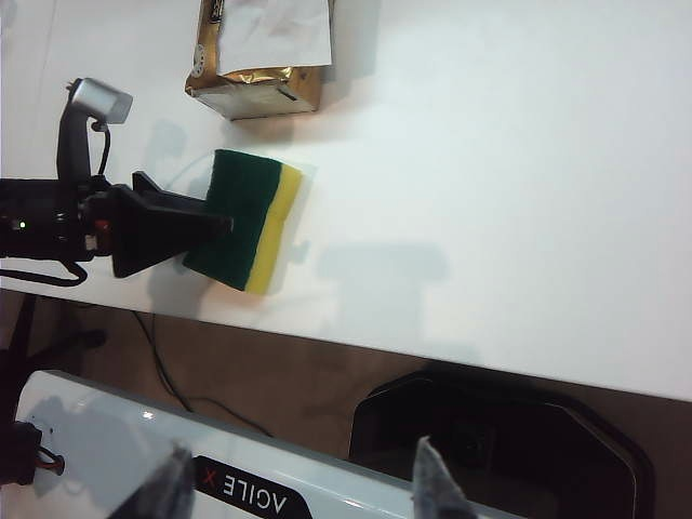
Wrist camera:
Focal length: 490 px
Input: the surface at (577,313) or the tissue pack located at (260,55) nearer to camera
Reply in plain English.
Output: In the comparison between the surface at (577,313) and the tissue pack located at (260,55), the closer to the camera is the surface at (577,313).
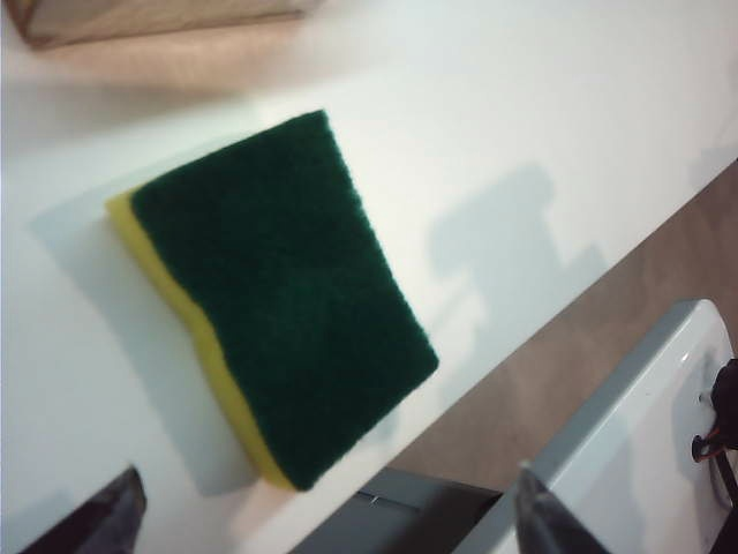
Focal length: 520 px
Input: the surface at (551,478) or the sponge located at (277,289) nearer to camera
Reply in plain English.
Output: In the comparison between the surface at (551,478) and the sponge located at (277,289), the closer to the camera is the sponge located at (277,289).
